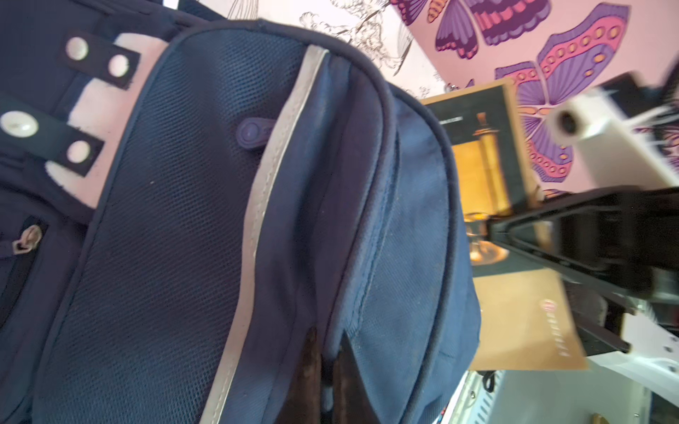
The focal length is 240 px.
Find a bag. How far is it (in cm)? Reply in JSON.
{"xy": [277, 225], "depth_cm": 10.5}
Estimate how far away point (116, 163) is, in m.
0.122
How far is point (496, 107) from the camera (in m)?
0.201
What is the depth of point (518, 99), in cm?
46.3
